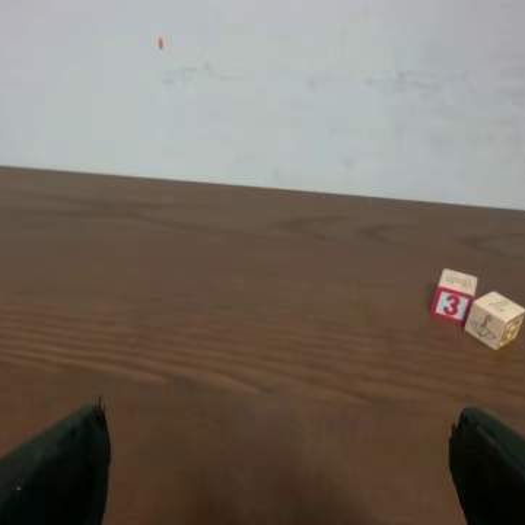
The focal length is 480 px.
In reality, the number-four block at (455, 293) is 1.1 inches wide.
The distance between the camera and the number-four block at (455, 293) comes out to 15.2 inches.
